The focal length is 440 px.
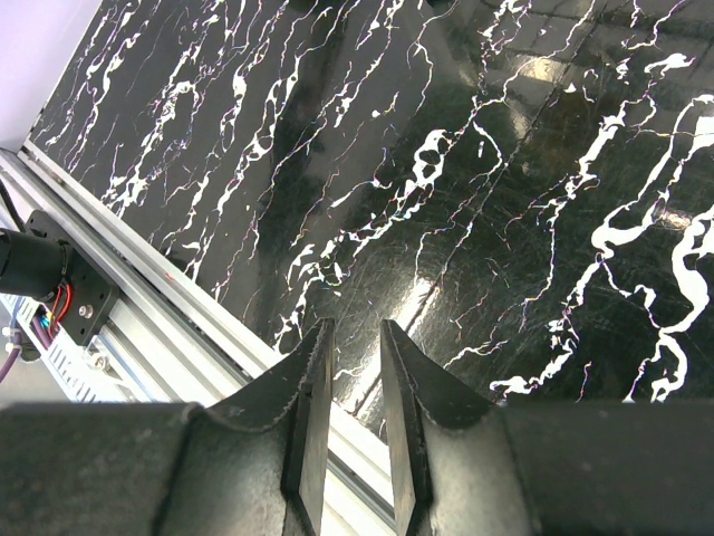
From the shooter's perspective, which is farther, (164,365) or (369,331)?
(164,365)

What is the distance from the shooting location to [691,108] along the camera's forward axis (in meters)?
0.244

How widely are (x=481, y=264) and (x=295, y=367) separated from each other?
20.2 centimetres

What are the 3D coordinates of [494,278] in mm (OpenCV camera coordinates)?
(83, 4, 272)

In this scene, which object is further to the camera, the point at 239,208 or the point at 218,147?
the point at 218,147

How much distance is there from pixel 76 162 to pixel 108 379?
0.893ft

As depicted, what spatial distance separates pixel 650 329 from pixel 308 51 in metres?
0.338

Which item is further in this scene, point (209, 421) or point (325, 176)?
point (325, 176)

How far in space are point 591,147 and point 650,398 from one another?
146mm

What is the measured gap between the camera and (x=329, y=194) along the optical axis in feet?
1.118

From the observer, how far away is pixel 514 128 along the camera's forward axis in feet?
0.939

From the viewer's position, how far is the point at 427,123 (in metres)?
0.316

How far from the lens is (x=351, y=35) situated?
1.197 feet

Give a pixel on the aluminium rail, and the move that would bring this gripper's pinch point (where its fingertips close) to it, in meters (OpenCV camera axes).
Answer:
(145, 303), offset (-0.201, 0.009, 0.259)

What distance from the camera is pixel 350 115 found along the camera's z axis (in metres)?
0.348

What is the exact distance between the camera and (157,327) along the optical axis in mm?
394

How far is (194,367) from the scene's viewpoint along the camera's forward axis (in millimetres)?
365

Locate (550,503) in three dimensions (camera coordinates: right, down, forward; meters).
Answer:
(0.014, 0.017, 0.033)
